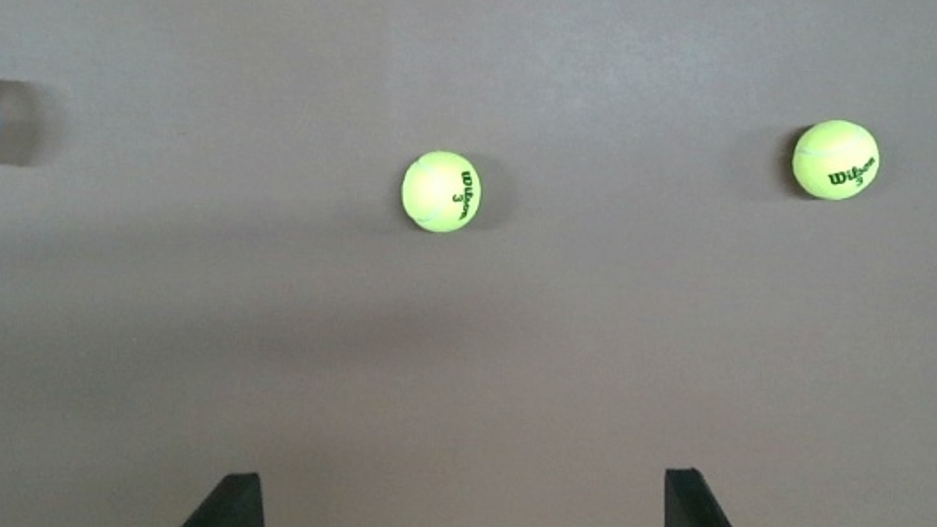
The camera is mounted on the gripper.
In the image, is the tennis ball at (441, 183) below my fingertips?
No
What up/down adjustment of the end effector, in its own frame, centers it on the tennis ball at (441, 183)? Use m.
Up 0.055 m
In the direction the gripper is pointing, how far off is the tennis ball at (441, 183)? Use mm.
403 mm
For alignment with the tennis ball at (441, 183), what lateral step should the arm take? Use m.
Left 0.041 m
